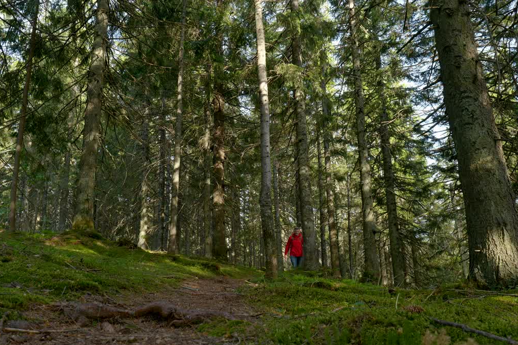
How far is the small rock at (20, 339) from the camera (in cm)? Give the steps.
Endpoints: (8, 338), (29, 338)
Real size: about 18.4 cm
Size in pixels = 29 - 8 = 21 px
Focal length: about 320 px
Depth = focal length * real size / size in pixels = 320 * 18.4 / 21 = 280.4 cm
